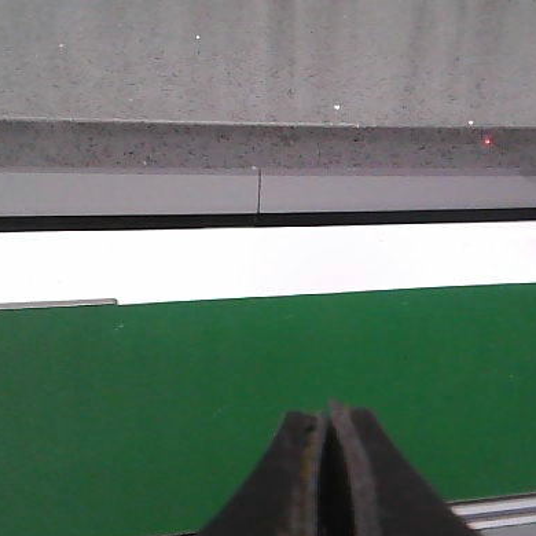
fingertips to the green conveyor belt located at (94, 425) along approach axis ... 18.4 cm.
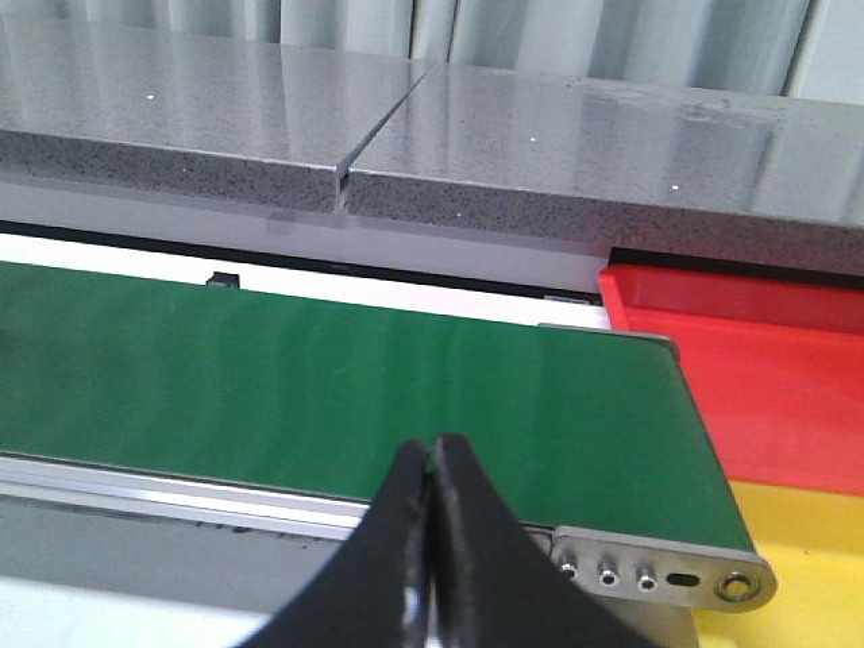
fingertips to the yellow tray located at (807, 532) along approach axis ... 16.7 cm.
